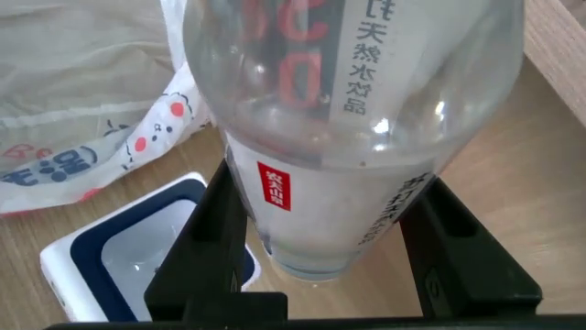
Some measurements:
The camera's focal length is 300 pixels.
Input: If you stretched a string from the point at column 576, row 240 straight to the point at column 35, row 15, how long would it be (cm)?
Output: About 62.7 cm apart.
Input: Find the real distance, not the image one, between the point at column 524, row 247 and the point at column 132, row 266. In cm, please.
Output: Roughly 45.4 cm in a straight line.
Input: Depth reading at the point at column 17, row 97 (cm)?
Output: Depth: 24.4 cm.
